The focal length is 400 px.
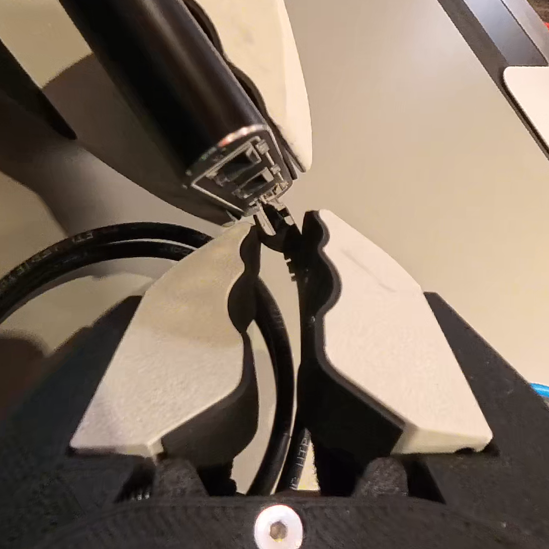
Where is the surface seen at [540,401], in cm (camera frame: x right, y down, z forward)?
(4.6, 2.2, 7.0)

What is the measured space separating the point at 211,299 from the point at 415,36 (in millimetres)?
354

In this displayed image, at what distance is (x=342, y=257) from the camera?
0.348 feet

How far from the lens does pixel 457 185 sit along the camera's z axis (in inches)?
11.08

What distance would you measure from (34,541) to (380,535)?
4.4 cm

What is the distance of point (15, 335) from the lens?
15.1 centimetres

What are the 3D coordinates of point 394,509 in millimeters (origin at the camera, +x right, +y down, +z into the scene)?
(16, 30, 53)

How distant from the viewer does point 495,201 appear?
29.1 cm

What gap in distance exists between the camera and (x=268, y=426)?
0.171 metres

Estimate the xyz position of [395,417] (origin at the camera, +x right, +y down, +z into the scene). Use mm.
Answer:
(20, 23, 68)

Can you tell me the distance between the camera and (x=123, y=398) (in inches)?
2.88

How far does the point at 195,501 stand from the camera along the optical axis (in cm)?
5.5

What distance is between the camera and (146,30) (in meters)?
0.076

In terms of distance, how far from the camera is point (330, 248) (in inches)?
4.34
